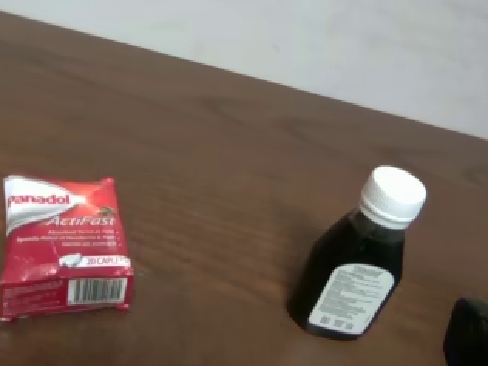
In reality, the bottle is 4.5 cm wide.
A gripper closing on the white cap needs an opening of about 3.0 cm.
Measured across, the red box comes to 6.4 cm.
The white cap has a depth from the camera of 25.5 cm.
